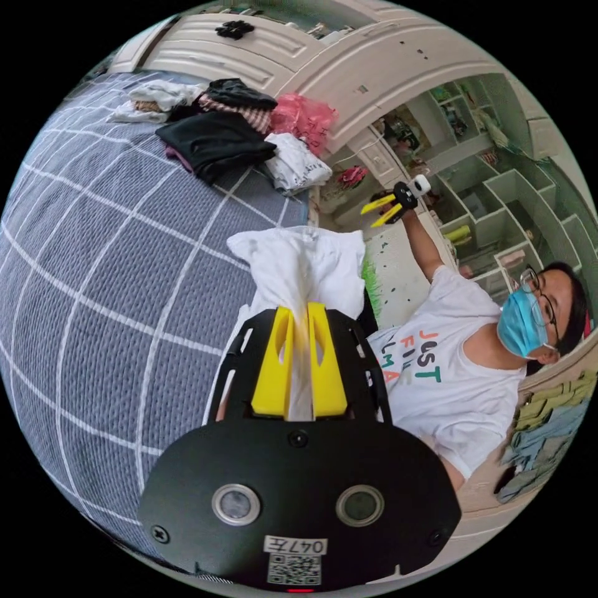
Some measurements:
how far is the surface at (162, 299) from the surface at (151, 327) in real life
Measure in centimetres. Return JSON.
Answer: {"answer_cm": 5}
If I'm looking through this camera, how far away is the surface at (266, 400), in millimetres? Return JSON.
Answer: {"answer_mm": 63}
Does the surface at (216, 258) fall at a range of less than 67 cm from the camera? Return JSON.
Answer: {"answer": true}
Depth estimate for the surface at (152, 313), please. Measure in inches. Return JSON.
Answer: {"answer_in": 8}
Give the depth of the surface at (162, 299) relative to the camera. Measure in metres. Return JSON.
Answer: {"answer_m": 0.22}
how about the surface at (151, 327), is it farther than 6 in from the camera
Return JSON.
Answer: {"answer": true}
